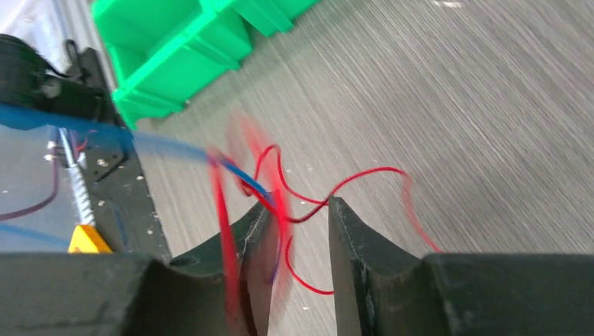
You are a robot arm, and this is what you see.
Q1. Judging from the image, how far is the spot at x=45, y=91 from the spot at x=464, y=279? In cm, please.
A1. 48.9 cm.

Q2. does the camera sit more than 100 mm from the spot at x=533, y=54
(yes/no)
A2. Yes.

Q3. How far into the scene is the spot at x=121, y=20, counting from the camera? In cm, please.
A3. 38.2 cm.

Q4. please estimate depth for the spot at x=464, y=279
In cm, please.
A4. 3.3 cm.

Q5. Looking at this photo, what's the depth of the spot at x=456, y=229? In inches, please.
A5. 9.9 in.

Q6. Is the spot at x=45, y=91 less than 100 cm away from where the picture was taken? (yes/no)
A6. Yes.

